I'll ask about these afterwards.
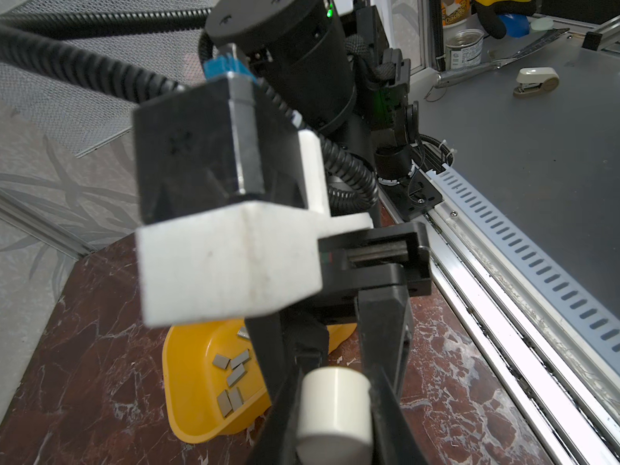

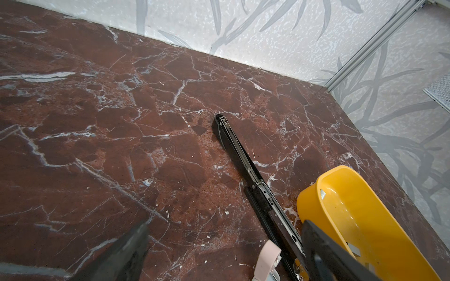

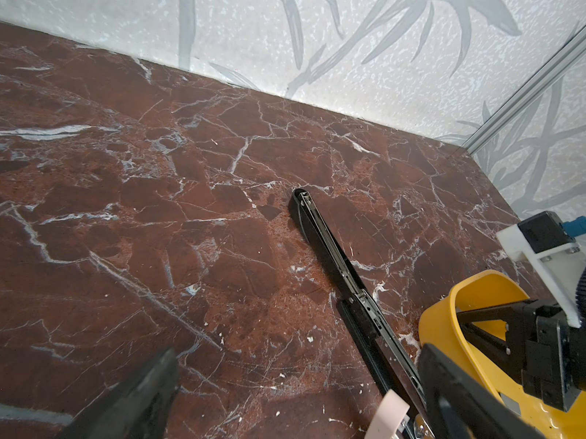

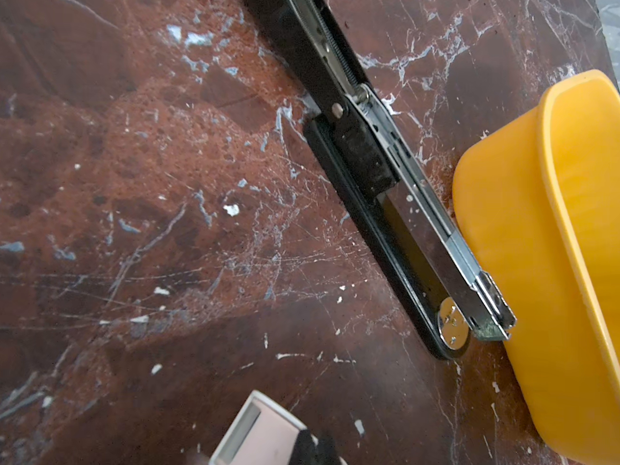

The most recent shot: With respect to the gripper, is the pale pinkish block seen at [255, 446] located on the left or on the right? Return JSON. {"result": "left"}
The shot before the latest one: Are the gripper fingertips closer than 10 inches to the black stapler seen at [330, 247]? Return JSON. {"result": true}
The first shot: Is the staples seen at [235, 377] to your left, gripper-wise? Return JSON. {"result": true}
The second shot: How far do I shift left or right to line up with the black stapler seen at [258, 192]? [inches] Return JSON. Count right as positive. {"right_in": 2.3}
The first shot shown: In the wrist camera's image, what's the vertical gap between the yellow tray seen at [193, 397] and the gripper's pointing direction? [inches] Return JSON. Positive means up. {"up_in": -8.6}
